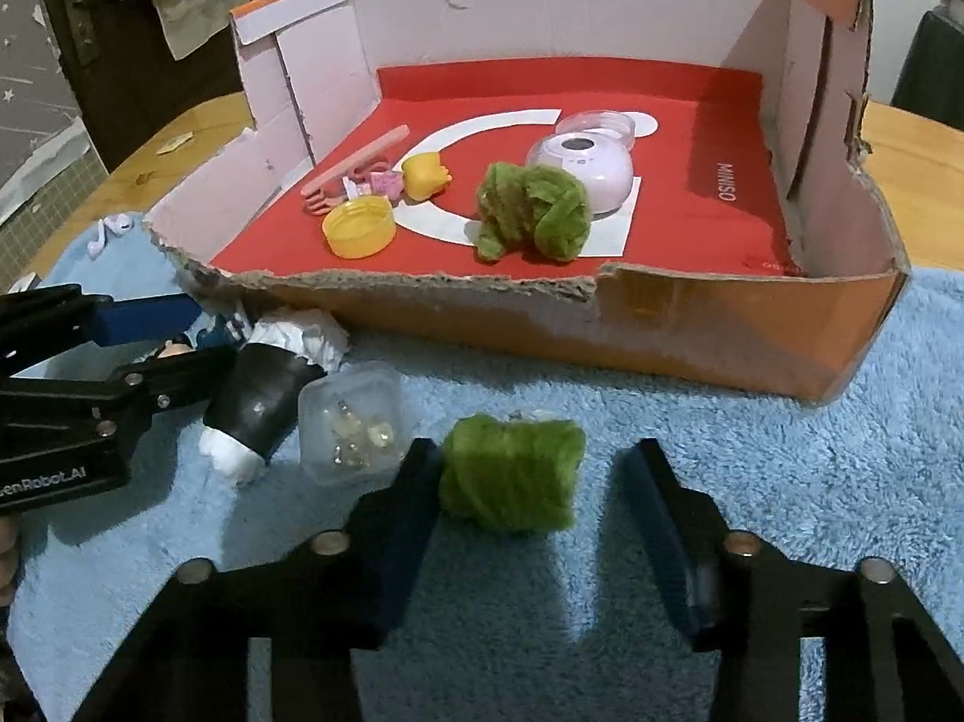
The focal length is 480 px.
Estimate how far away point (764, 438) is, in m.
0.123
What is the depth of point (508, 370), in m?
0.149
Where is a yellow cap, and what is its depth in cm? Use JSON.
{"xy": [357, 228], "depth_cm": 18.3}
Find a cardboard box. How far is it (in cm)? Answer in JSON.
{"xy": [327, 48], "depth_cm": 24.6}
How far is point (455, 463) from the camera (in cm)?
10.6
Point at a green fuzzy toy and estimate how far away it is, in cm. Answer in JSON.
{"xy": [507, 476], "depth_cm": 10.4}
